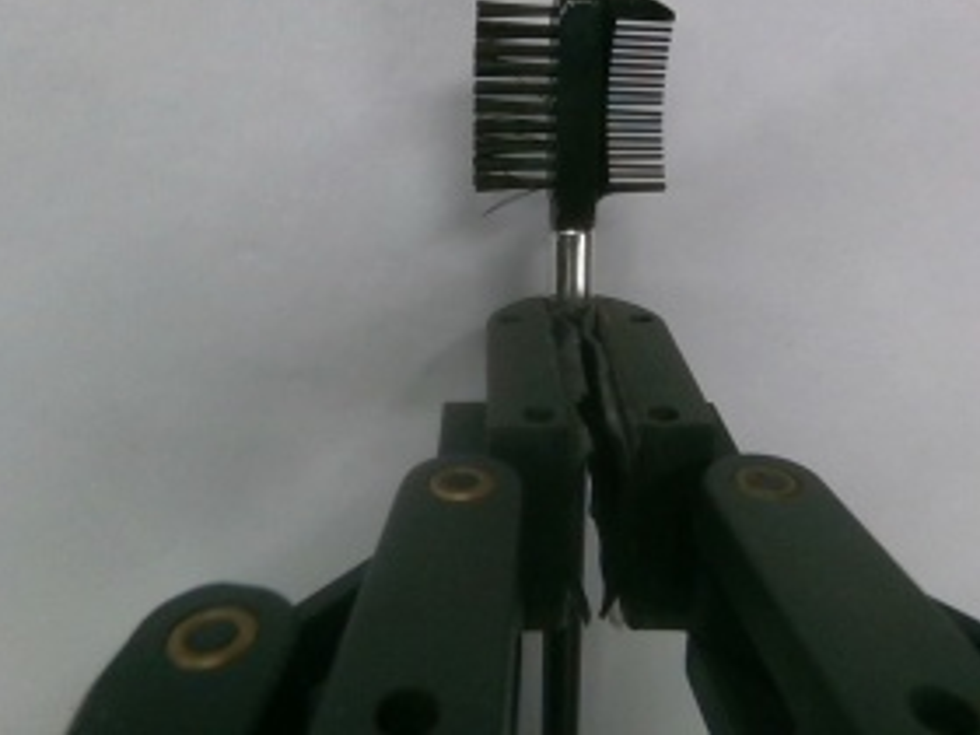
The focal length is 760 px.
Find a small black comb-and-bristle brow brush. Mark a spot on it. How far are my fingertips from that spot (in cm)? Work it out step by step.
Where the fingertips would meet: at (563, 365), depth ≈ 11.4 cm
Small black comb-and-bristle brow brush: at (572, 54), depth ≈ 8.1 cm
Forward = object depth − fingertip depth = 8.1 − 11.4 = -3.3 cm
Right of the fingertips ≈ -0.2 cm
Down from the fingertips ≈ -3.5 cm
Distance = √(forward² + right² + down²) = √((-3.3)² + (-0.2)² + (-3.5)²) = 4.8 cm
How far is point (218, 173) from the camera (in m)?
0.106
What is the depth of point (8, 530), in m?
0.108
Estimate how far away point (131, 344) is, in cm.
10.7
